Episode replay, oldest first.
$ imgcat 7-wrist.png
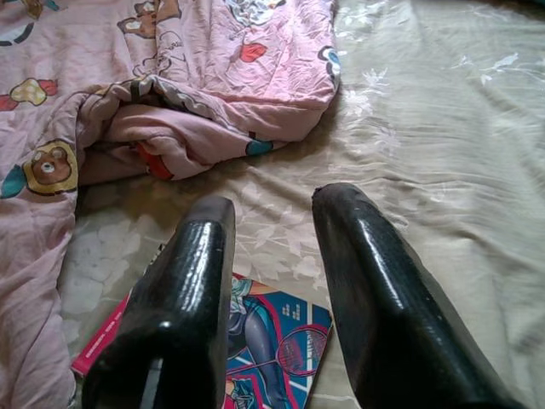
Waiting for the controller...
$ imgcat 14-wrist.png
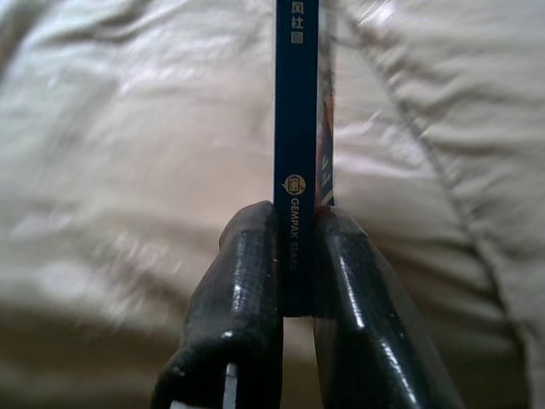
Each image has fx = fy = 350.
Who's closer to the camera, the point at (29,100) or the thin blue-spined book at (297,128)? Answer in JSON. {"answer": "thin blue-spined book at (297,128)"}
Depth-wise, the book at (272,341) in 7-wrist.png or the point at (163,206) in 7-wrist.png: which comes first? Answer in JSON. {"answer": "book at (272,341) in 7-wrist.png"}
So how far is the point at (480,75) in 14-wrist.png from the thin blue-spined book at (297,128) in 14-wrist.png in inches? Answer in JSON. {"answer_in": 6.9}
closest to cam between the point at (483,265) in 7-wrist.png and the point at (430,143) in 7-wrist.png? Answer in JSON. {"answer": "point at (483,265) in 7-wrist.png"}
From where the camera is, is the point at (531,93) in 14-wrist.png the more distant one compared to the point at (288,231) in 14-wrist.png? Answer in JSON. {"answer": true}
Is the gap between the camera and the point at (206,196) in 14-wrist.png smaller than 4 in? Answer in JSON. {"answer": false}
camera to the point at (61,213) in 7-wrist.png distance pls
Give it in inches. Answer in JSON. {"answer_in": 13.5}
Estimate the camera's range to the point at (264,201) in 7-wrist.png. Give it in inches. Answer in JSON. {"answer_in": 16.1}
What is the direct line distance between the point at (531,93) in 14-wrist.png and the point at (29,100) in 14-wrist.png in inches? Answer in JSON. {"answer_in": 12.3}
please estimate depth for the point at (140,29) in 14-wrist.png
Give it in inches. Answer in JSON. {"answer_in": 12.5}
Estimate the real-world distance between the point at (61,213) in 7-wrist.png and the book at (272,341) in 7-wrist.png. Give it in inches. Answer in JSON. {"answer_in": 9.7}
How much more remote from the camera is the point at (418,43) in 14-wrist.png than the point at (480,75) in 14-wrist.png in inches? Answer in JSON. {"answer_in": 1.7}
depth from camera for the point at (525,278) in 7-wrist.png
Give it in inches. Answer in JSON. {"answer_in": 12.9}
